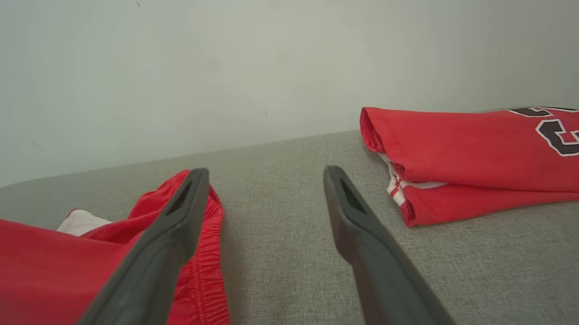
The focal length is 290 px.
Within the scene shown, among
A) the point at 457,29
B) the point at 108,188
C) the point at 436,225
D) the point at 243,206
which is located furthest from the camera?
the point at 457,29

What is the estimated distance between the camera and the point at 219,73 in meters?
0.522

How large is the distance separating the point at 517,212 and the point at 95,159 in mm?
734

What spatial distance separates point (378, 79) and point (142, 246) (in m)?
0.511

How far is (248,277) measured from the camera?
0.726 ft

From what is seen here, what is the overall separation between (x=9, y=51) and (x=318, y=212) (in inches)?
26.99

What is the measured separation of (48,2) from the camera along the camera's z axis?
470 mm

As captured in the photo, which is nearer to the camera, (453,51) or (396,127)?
(396,127)

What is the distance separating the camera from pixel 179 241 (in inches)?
3.16

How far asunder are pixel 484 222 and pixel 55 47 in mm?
709

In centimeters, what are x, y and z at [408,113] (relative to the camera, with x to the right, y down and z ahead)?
(13.4, -5.5, 33.3)

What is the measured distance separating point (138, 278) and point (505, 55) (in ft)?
1.998

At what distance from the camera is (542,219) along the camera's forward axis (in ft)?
0.727

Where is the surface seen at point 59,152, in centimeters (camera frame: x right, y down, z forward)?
(-52.3, -2.2, 62.7)

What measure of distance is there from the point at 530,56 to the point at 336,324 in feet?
1.803

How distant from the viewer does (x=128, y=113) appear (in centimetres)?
57.0

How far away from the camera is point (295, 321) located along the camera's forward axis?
0.190m

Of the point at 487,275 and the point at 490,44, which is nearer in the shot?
the point at 487,275

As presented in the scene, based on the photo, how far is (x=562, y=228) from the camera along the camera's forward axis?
0.213 meters

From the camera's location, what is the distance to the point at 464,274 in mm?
197

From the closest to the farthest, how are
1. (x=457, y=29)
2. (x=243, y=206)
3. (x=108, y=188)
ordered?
(x=243, y=206) < (x=108, y=188) < (x=457, y=29)

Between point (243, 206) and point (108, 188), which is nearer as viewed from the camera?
point (243, 206)

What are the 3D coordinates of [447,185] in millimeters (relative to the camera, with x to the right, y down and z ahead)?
(128, 19, 242)
